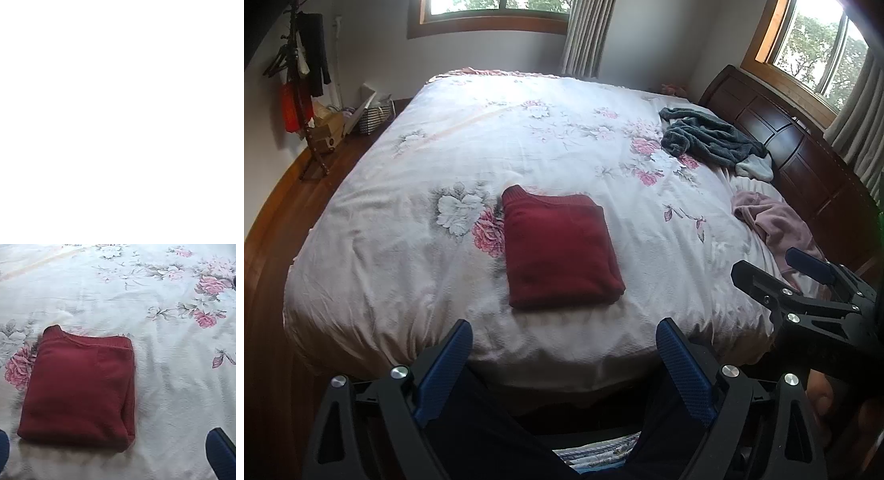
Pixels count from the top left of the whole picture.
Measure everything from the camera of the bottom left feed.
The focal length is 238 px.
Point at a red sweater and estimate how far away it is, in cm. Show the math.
Position in the image: (79, 390)
Edges: (30, 380), (134, 398)
Size in the image = sqrt((134 - 30)^2 + (398 - 380)^2) = 106 px
Physical size ≈ 23.6 cm
Distance = focal length * physical size / size in the image = 238 * 23.6 / 106 = 53.0 cm
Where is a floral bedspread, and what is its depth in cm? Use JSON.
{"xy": [185, 421], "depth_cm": 49.1}
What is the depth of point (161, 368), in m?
0.586
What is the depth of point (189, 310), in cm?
75.6
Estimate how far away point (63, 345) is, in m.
0.582
